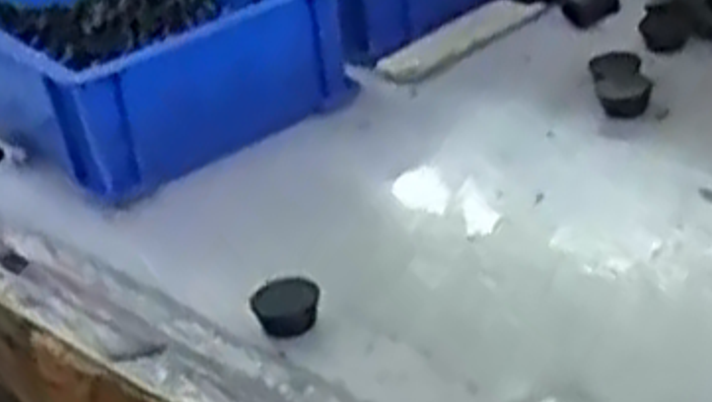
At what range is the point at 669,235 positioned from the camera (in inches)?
22.08

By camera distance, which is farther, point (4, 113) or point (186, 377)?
point (4, 113)

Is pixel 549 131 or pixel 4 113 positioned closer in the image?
pixel 549 131

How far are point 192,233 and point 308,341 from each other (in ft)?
0.334

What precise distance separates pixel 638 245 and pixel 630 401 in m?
0.103

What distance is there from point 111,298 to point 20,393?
0.064 metres

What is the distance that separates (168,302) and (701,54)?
10.98 inches

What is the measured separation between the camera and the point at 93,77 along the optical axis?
62.1cm

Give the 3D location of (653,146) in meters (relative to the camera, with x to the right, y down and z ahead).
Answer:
(0.127, -0.023, 0.620)

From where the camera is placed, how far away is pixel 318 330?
534 mm

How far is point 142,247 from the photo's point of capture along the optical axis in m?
0.608

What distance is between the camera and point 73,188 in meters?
0.661

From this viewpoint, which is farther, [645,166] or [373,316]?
[645,166]

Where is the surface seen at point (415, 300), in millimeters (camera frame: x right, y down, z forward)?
(22, 37, 540)

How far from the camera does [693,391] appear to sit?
18.66 inches

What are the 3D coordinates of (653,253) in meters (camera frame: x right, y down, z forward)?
(0.114, 0.020, 0.555)

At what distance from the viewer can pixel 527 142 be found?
25.25 inches

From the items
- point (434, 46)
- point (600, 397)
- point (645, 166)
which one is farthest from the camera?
point (434, 46)

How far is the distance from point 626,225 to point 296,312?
5.35 inches

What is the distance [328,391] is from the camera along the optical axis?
0.501 meters

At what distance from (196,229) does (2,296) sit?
80mm

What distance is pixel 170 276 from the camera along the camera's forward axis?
0.580m

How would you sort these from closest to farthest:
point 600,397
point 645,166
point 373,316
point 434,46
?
point 600,397 < point 373,316 < point 645,166 < point 434,46
